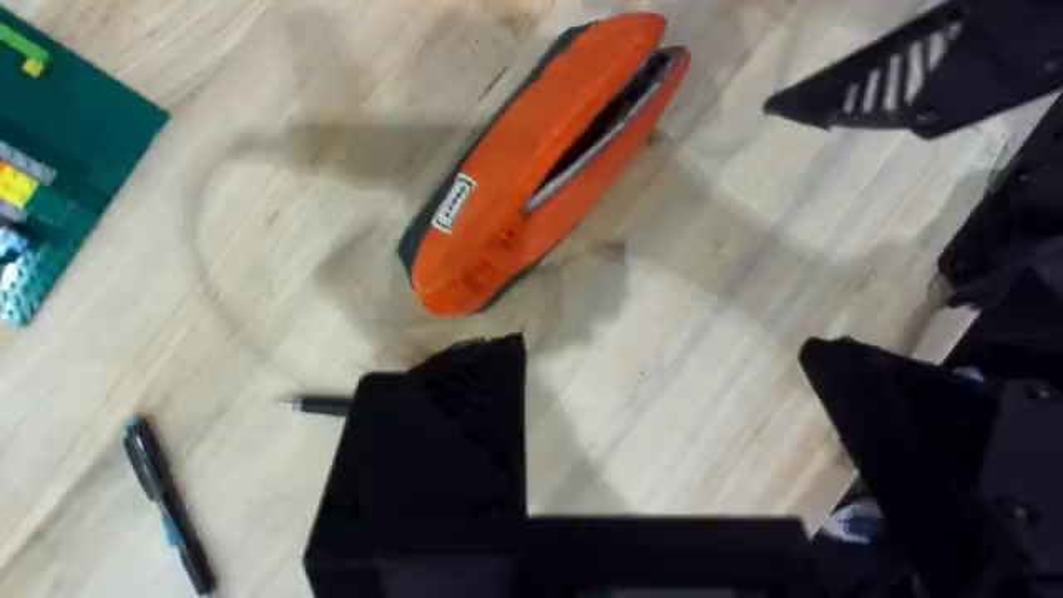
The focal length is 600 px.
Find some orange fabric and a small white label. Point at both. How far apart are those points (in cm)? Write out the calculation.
Orange fabric: pixel (470, 258), depth ≈ 34.4 cm
Small white label: pixel (462, 185), depth ≈ 37.9 cm
Offset in the image plane ≈ 4.9 cm
Depth offset = 37.9 − 34.4 = 3.5 cm
Total distance = √(offset in the image plane² + depth offset²) = √(4.9² + 3.5²) = 6.0 cm
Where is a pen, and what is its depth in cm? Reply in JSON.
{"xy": [138, 439], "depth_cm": 39.1}
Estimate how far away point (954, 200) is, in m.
0.518
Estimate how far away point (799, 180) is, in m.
0.483
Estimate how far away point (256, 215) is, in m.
0.398
